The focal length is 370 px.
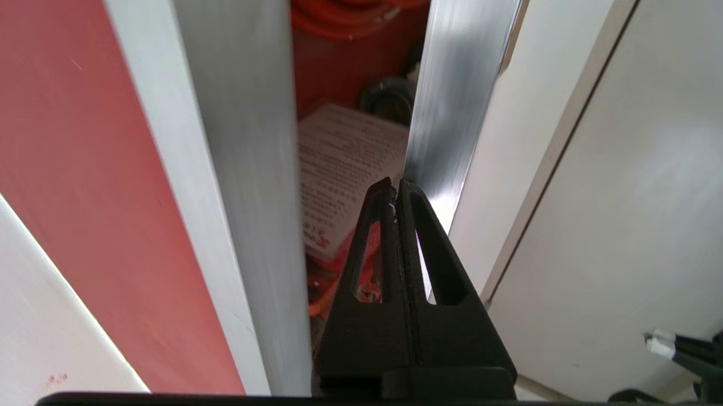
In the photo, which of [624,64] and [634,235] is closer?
[624,64]

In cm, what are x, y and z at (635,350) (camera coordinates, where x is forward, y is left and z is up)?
(90.4, -67.7, -36.5)

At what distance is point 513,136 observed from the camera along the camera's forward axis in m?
0.737

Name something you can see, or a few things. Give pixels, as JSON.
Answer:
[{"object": "pale printed inspection card", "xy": [344, 163]}]

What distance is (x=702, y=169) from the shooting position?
623mm

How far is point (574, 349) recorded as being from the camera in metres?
1.003

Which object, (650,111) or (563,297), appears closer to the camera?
(650,111)

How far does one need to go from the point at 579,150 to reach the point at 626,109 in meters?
0.102

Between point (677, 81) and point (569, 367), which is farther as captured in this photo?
point (569, 367)

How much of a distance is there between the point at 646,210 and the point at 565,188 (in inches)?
5.73

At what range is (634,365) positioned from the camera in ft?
3.049

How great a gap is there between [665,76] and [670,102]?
1.75 inches

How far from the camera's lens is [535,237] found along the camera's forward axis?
2.893 feet

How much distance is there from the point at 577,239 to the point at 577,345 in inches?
14.37

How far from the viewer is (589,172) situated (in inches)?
28.01

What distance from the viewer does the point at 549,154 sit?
72.7cm

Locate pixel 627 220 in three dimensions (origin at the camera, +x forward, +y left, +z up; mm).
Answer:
(732, -528, -35)

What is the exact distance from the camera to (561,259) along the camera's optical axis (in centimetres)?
88.3
